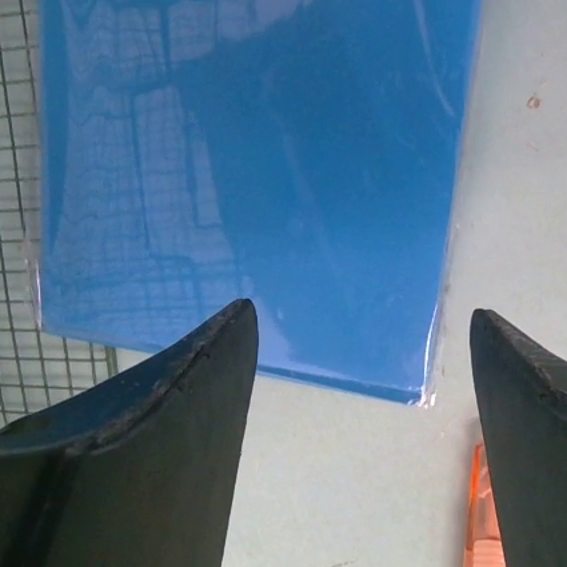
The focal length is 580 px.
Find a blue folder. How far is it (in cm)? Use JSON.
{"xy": [258, 51], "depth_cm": 19.9}
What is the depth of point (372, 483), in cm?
22.4
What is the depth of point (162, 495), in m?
0.08
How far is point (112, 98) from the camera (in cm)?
21.2
